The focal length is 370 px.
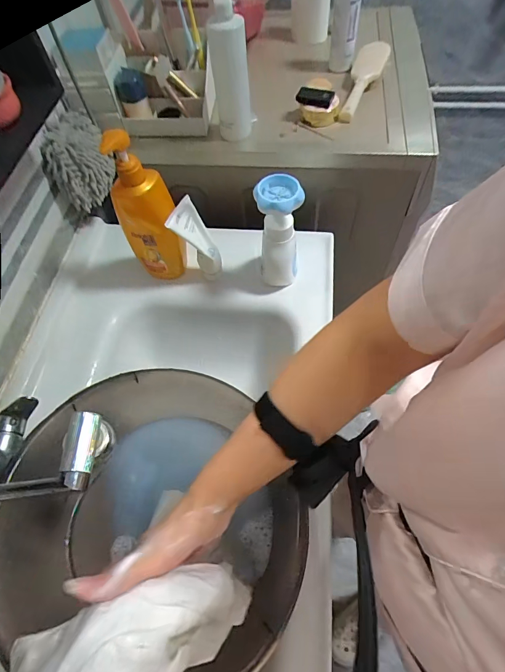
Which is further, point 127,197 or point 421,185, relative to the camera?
point 421,185

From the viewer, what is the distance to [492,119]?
1708mm

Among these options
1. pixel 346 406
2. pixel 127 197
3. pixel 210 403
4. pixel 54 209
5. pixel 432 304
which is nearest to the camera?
pixel 432 304

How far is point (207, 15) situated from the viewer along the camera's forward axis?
2.114 ft

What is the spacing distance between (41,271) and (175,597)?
54.9cm

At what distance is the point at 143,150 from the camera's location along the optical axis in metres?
0.684

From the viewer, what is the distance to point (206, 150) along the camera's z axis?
67.4 cm

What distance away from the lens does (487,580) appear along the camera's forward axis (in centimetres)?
22.1

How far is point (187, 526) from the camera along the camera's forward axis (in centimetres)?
31.2

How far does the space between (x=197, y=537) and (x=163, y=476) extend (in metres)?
0.308

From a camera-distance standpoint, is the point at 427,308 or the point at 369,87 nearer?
the point at 427,308

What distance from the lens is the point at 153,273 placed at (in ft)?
2.227

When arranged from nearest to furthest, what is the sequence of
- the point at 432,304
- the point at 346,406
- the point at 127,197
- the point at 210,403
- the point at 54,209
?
the point at 432,304 → the point at 346,406 → the point at 127,197 → the point at 210,403 → the point at 54,209

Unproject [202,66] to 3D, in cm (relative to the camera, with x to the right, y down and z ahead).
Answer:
(-9.1, -49.5, 68.1)

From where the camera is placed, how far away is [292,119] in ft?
2.273

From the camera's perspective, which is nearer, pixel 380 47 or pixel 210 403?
pixel 210 403

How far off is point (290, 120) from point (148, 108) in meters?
0.260

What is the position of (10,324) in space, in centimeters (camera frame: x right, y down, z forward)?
(-38.0, -1.8, 57.8)

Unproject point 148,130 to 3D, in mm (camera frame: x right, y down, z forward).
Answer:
(-188, -371, 666)

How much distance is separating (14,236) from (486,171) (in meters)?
2.312

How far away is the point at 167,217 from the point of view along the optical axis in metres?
0.578

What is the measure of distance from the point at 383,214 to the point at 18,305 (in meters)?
0.707

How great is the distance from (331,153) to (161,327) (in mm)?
434
